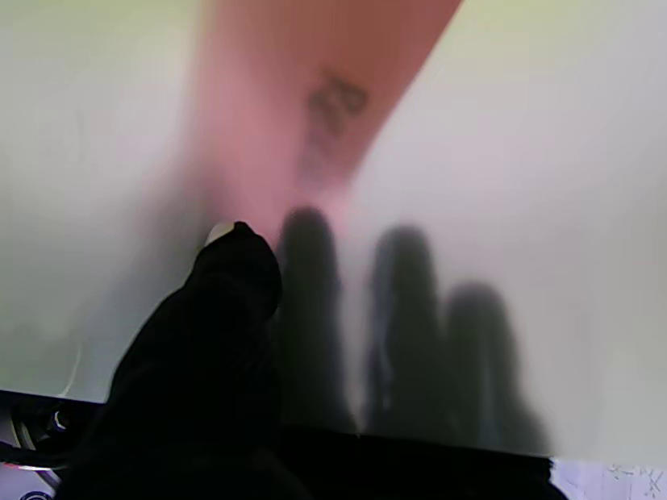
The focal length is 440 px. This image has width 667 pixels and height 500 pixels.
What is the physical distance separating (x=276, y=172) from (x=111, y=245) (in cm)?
5.0

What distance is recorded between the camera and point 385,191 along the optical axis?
0.392ft

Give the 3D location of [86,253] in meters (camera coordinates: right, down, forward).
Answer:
(-0.069, 0.001, 0.120)

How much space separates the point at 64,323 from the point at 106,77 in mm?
69

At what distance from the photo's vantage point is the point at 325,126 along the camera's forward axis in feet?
0.401

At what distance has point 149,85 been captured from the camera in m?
0.120

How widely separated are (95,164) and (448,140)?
0.096 metres

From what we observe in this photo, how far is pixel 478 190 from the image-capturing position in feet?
0.384

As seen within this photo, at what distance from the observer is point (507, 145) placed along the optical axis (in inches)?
4.65

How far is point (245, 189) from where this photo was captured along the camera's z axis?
0.401 ft

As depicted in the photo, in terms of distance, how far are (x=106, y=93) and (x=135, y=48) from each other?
1.4 centimetres

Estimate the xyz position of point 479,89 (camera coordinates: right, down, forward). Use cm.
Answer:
(3.8, -4.3, 12.0)

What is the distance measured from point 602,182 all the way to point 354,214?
6.5cm

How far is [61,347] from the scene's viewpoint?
12.0cm

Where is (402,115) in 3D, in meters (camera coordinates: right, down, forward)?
(0.018, -0.036, 0.121)

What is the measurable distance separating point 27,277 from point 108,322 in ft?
0.084

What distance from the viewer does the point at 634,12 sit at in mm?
118

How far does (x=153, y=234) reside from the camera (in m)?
0.121
